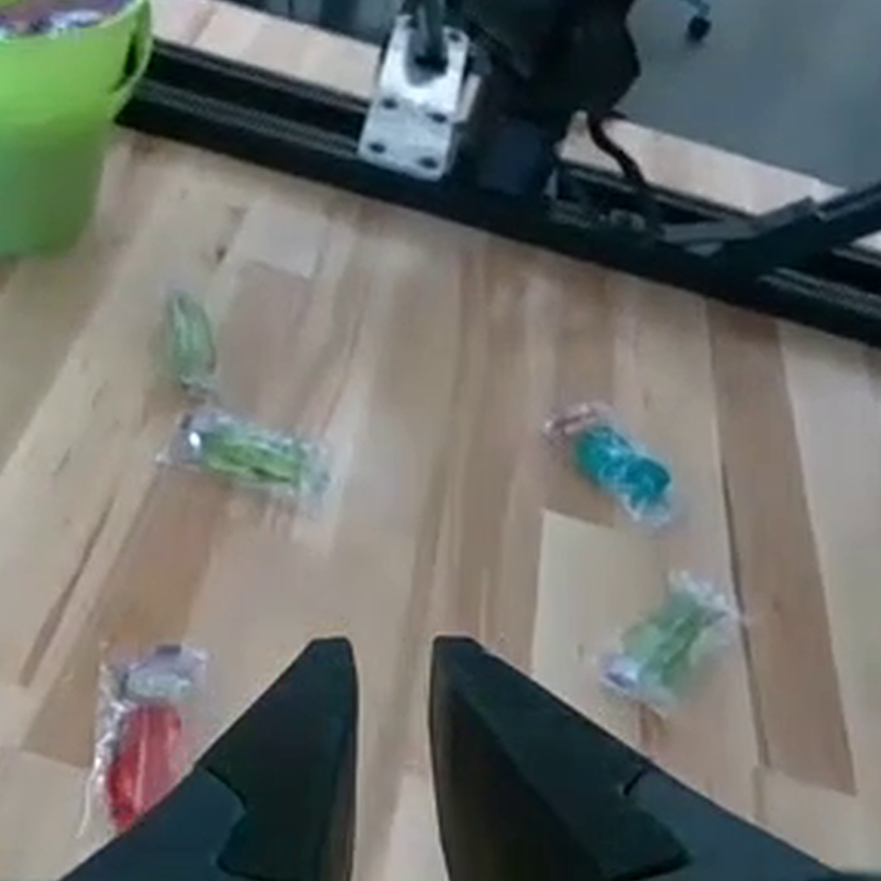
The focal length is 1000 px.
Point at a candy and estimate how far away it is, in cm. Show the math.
Position in the image: (615, 461)
Edge pixels: (564, 412), (671, 513)
Span in pixels = sqrt((671 - 564)^2 + (513 - 412)^2) = 147 px
True span ≈ 7.0 cm
Depth = focal length * true span / span in pixels = 1000 * 7.0 / 147 = 47.6 cm
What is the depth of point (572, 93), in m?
0.502
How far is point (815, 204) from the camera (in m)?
0.536
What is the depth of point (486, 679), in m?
0.093
